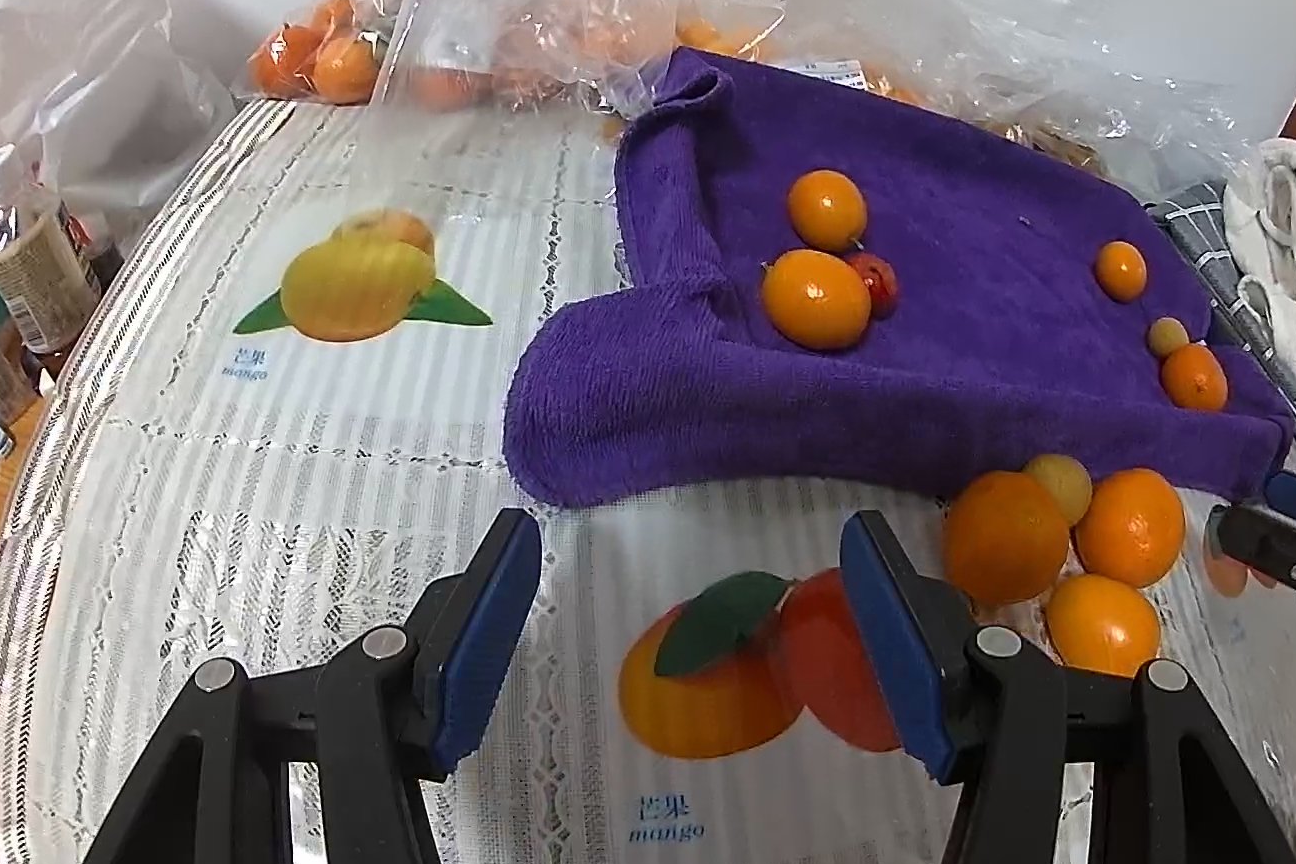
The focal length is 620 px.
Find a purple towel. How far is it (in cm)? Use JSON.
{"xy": [1003, 358], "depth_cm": 22.8}
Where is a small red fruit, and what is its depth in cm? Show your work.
Pixel: (876, 272)
Edge pixels: (863, 252), (892, 311)
Span in pixels = sqrt((892 - 863)^2 + (311 - 252)^2) = 66 px
Physical span ≈ 2.4 cm
Depth = focal length * physical span / span in pixels = 620 * 2.4 / 66 = 22.5 cm
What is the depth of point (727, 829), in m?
0.108
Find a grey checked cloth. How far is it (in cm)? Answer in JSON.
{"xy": [1192, 218], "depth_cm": 34.9}
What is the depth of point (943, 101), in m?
0.317
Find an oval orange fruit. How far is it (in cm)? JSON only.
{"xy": [1003, 525], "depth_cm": 14.6}
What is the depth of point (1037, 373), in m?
0.227
